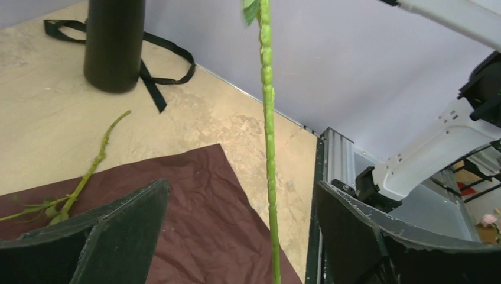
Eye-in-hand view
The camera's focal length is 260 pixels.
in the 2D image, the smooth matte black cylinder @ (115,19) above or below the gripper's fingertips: above
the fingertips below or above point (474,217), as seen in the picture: above
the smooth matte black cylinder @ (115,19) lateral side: left
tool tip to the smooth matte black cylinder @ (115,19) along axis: 333 millimetres
